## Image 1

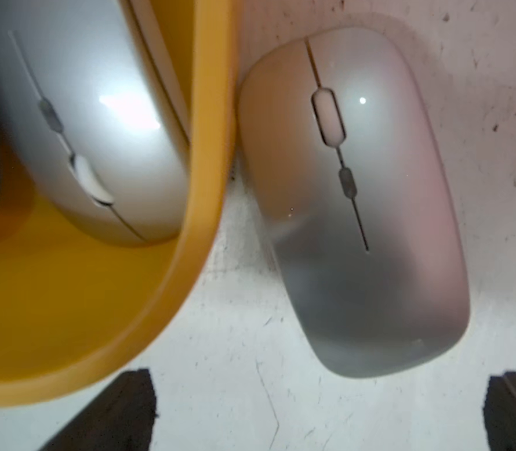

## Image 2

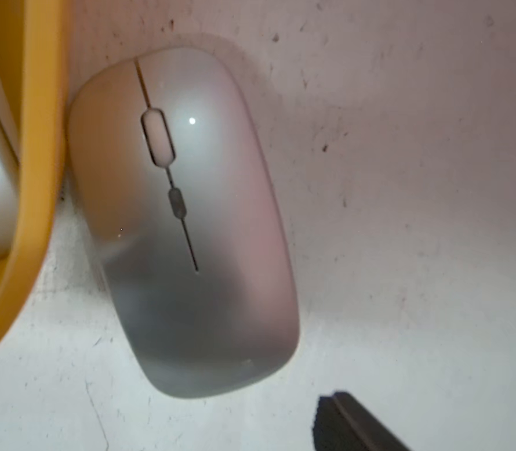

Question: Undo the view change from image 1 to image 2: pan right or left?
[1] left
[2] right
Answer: 1

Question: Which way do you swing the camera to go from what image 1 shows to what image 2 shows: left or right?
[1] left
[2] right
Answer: 2

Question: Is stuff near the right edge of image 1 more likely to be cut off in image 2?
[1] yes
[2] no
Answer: 2

